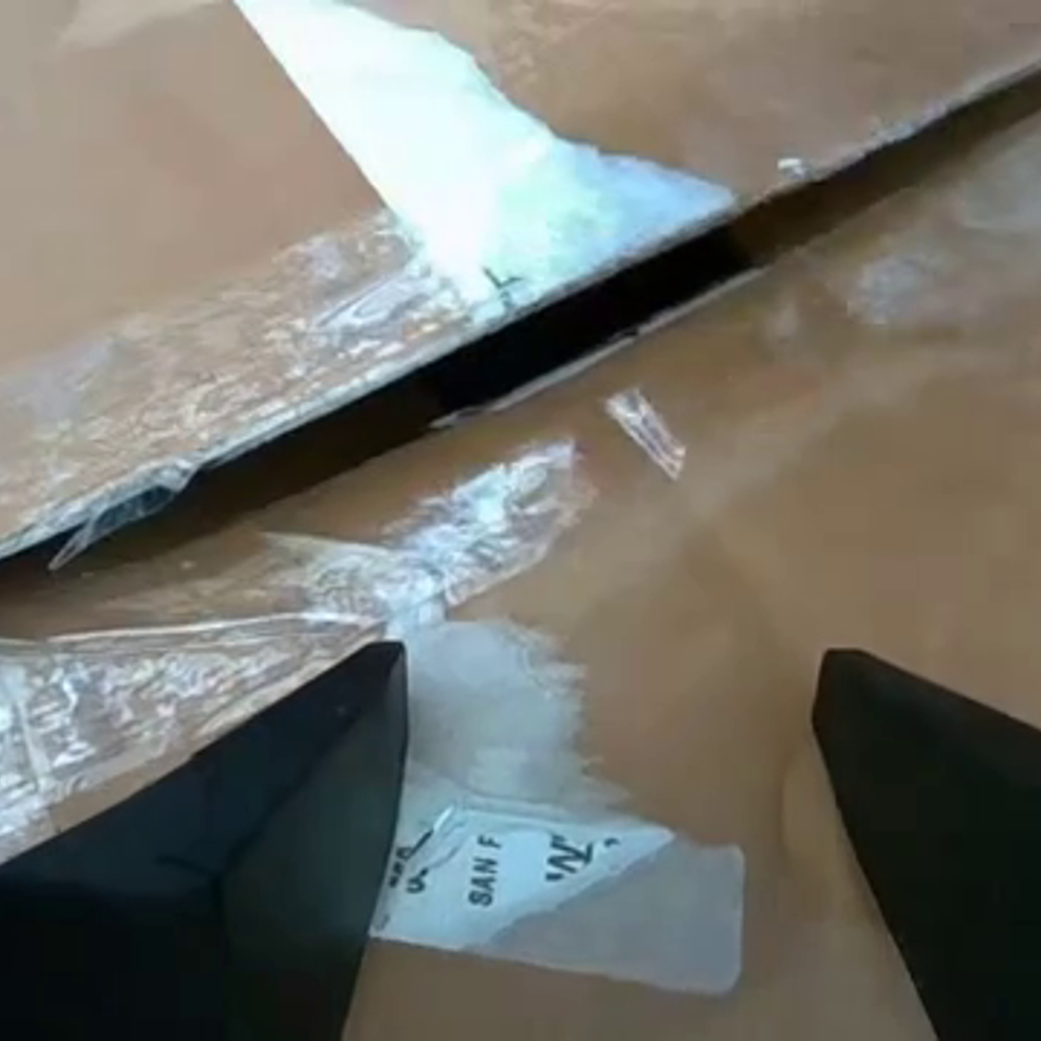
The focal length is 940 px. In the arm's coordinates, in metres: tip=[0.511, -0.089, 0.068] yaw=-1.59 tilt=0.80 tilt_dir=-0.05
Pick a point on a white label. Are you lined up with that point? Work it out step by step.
White label: pixel (530, 866)
Where the gripper would land if lowered vertically: (595, 692)
Offset right in the image ≈ -0.008 m
Offset up in the image ≈ -0.020 m
Image right, in the arm's axes = (cos(yaw), sin(yaw)) = (cos(-1.59), sin(-1.59)) = (-0.019, -1.000)
Image up, in the arm's axes = (-sin(yaw), cos(yaw)) = (1.000, -0.019)
Move = offset right × image right + offset up × image up = -0.008 × (-0.019, -1.000) + (-0.020) × (1.000, -0.019) = (-0.020, 0.008) m
Target = tip + move = (0.511, -0.089) + (-0.020, 0.008) = (0.491, -0.081) m
Distance to move = √((-0.020)² + 0.008²) = 0.022 m
Lined up (within 0.02 m)? 0.022 ≥ 0.02, so no
